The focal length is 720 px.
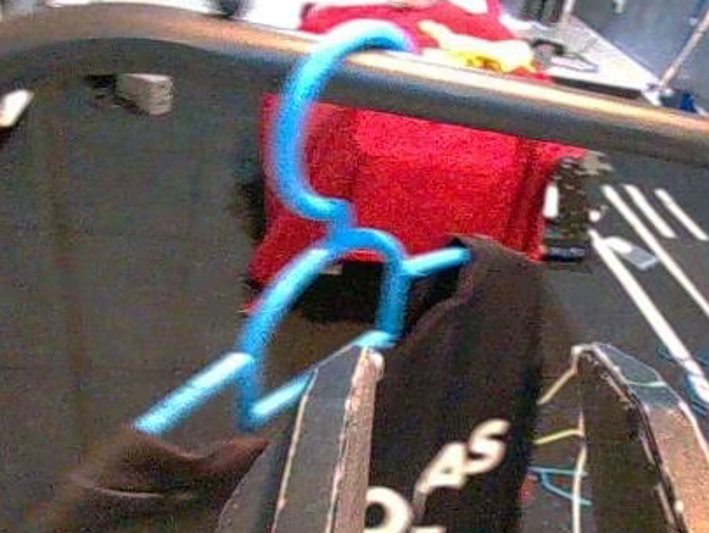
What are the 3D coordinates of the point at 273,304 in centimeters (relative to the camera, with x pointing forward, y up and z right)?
(21.6, -1.1, -2.4)

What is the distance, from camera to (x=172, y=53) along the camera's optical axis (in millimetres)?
188

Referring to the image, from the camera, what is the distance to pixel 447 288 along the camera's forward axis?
300mm

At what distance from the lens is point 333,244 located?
0.232 meters

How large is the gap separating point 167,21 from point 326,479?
0.144 m

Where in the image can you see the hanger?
[336, 228]

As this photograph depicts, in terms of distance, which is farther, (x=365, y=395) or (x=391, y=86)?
(x=391, y=86)

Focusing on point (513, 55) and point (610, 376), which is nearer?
point (610, 376)

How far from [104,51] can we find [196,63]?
0.022 metres

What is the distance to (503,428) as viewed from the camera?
1.252 feet

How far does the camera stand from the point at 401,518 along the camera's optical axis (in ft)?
1.098

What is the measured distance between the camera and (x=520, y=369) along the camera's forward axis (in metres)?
0.377

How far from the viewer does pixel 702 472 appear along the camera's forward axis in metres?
0.074

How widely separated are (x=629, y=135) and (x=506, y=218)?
1.231m

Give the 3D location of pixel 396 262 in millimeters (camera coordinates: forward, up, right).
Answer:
(256, 2, 15)

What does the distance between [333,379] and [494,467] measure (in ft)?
1.055

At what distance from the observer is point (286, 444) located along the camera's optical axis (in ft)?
0.273

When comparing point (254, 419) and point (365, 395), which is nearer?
point (365, 395)
